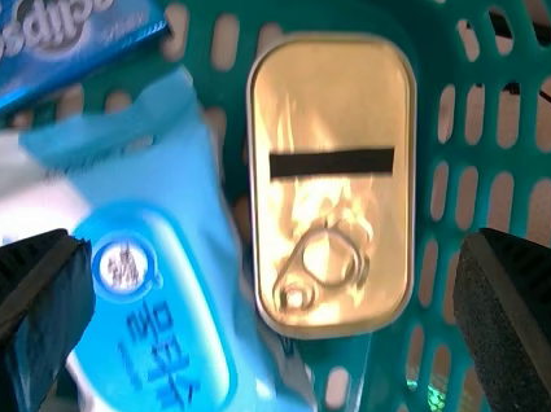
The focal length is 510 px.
1. Point [490, 69] — depth?
A) 783 millimeters B) 1679 millimeters C) 366 millimeters D) 171 millimeters
D
2. Point [351, 395] — depth?
A) 111 millimeters B) 237 millimeters
B
3. Point [13, 158] — depth?
A) 538 millimeters B) 309 millimeters C) 102 millimeters D) 177 millimeters
D
4. Point [309, 296] — depth?
A) 43 millimeters B) 87 millimeters C) 175 millimeters D) 355 millimeters
C
5. Point [398, 183] — depth?
A) 172 millimeters B) 343 millimeters
A
6. Point [326, 90] — depth?
A) 164 millimeters B) 24 millimeters C) 46 millimeters D) 87 millimeters
A
7. Depth estimate for point [466, 179], please.
A) 179 millimeters B) 94 millimeters
A
